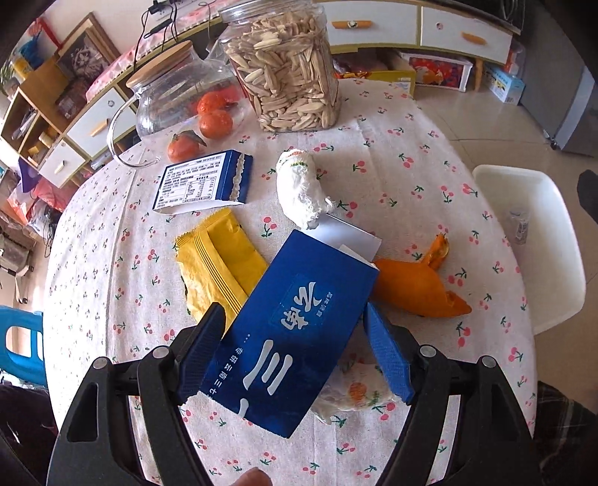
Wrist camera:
[request] Which is the far one, the point at (409, 126) or the blue box near (288, 333)?
[reply] The point at (409, 126)
[request] Now find how far the point at (222, 379) is from the yellow wrapper near (217, 265).
[reply] 8.6 cm
[request] Give the depth of the yellow wrapper near (217, 265) relative to the camera.
[reply] 16.3 cm
[request] Okay, the point at (445, 137) versus the point at (278, 299): which one's closer to the camera?
[reply] The point at (278, 299)
[request] Can you measure the point at (400, 269) to the point at (263, 242)?
[reply] 10.5 cm
[request] closer to camera: the point at (400, 269) or the point at (263, 242)?
[reply] The point at (400, 269)
[request] Estimate the camera's range to the point at (222, 379).
[reply] 9.8 cm
[request] What distance separates the point at (363, 411) from the camera?
[reply] 12.0 cm
